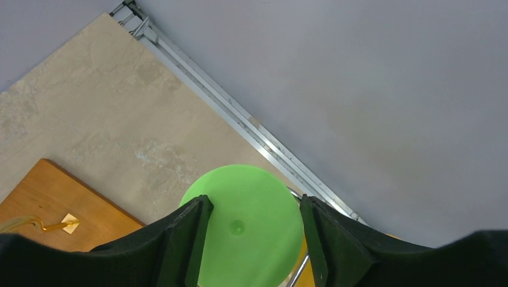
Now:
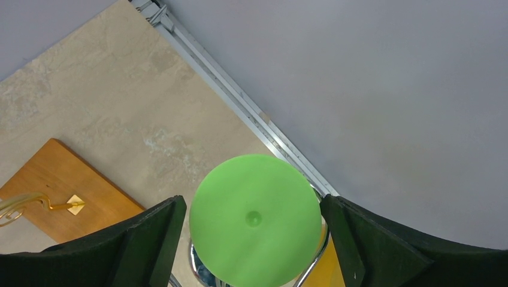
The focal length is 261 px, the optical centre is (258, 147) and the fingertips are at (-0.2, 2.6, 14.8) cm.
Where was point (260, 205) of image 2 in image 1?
[243, 214]
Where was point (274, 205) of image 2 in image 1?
[256, 212]
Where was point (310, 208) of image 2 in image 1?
[290, 212]
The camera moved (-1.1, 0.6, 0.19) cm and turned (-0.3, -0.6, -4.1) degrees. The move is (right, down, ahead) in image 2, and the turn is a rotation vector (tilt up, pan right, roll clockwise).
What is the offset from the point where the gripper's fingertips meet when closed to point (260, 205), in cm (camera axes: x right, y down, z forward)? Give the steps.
In image 1: (243, 214)
Lens distortion: small
With the camera's turn undone = (243, 214) rotated by (0.3, 0.6, 4.1) degrees = (241, 211)
Shift in x = 241 - 260 = -19 px
Pixels from centre = 241 - 258 = -17 px
Depth = (focal length * move right - pixels from centre * move ahead) / shift = (261 * (-1.1) - (-17) * 0.19) / (-19) = (-287.1 - (-3.23)) / (-19) = -283.87 / (-19) = 14.9 cm
Right of the camera = (x - centre x) * depth / focal length = (260 - 258) * 14.9 / 261 = 0.1 cm
Down from the camera = (y - centre y) * depth / focal length = (205 - 147) * 14.9 / 261 = 3.3 cm
Offset = (right, down, depth) - fingertips = (0.1, 3.3, 14.9) - (-0.2, 2.6, 14.8) = (0.3, 0.7, 0.1) cm
Between the fingers? yes
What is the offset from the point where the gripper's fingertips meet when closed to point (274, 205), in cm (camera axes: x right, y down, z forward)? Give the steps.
In image 1: (256, 212)
Lens distortion: small
With the camera's turn undone = (256, 212) rotated by (0.3, 0.6, 4.1) degrees = (254, 210)
Shift in x = 254 - 274 = -20 px
Pixels from centre = 254 - 258 = -4 px
Depth = (focal length * move right - pixels from centre * move ahead) / shift = (261 * (-1.1) - (-4) * 0.19) / (-20) = (-287.1 - (-0.76)) / (-20) = -286.34 / (-20) = 14.3 cm
Right of the camera = (x - centre x) * depth / focal length = (274 - 258) * 14.3 / 261 = 0.9 cm
Down from the camera = (y - centre y) * depth / focal length = (205 - 147) * 14.3 / 261 = 3.2 cm
Offset = (right, down, depth) - fingertips = (0.9, 3.2, 14.3) - (-0.2, 2.6, 14.8) = (1.1, 0.6, -0.5) cm
Between the fingers? yes
